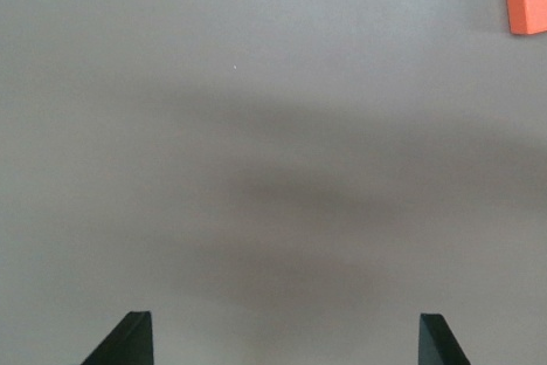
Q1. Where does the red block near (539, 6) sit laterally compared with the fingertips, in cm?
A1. right: 23.9

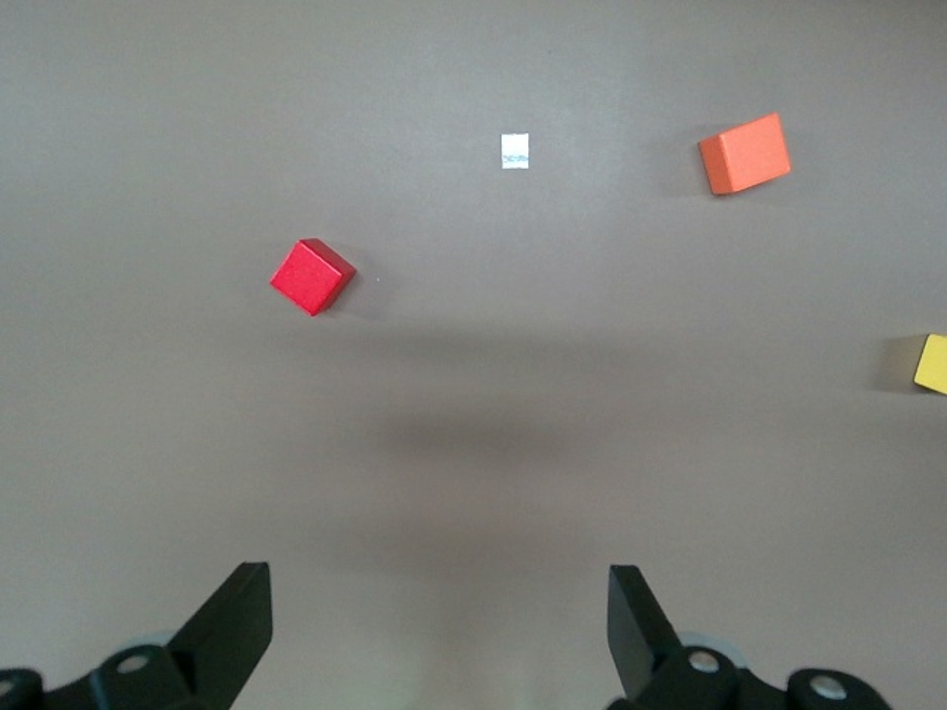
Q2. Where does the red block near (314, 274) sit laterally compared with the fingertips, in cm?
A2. left: 13.3

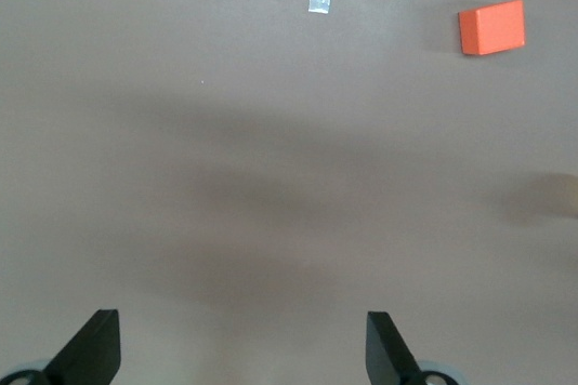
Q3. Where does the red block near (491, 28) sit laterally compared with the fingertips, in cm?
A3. right: 25.1

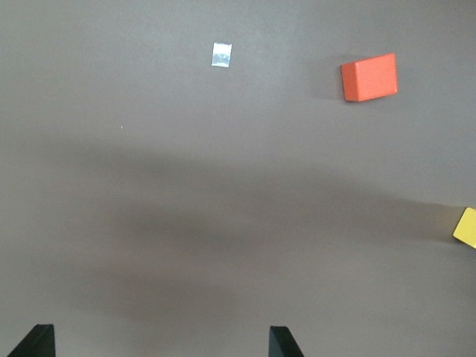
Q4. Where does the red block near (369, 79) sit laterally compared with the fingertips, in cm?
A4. right: 24.2

